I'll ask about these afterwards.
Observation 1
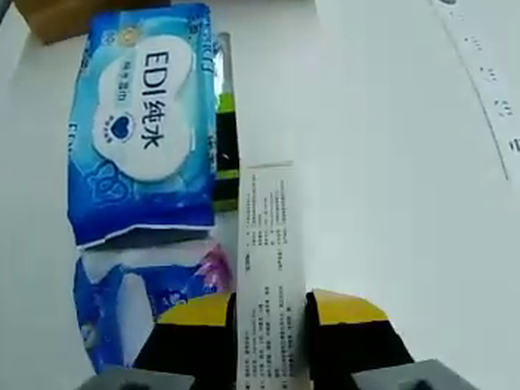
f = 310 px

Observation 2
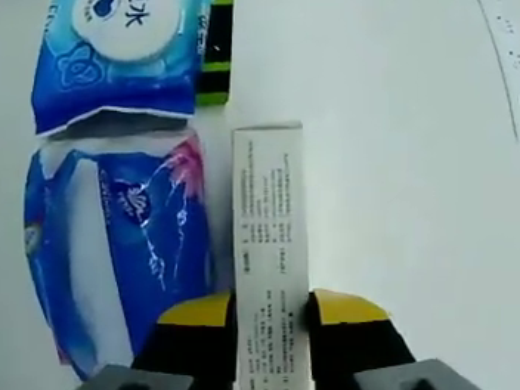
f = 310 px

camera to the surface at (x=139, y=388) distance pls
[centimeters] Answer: 5.6cm
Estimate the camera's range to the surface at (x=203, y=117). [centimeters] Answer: 17.6cm
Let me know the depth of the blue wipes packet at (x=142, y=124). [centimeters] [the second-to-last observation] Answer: 19.0cm
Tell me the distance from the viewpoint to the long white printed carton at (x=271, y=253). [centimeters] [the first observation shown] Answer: 12.6cm
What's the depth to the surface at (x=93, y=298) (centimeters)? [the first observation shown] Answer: 15.6cm
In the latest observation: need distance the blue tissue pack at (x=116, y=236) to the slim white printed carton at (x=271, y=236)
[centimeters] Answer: 6.2cm
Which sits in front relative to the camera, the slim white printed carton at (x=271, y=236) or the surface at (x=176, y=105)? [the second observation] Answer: the slim white printed carton at (x=271, y=236)
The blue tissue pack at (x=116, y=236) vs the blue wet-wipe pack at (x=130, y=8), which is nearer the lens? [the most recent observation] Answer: the blue tissue pack
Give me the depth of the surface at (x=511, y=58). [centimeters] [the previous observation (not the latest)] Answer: 25.8cm
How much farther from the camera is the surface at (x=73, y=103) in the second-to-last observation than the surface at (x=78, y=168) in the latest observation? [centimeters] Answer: 8.4cm
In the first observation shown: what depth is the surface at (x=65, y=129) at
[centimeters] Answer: 22.7cm
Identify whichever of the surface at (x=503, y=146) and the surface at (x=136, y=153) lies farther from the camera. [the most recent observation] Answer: the surface at (x=503, y=146)
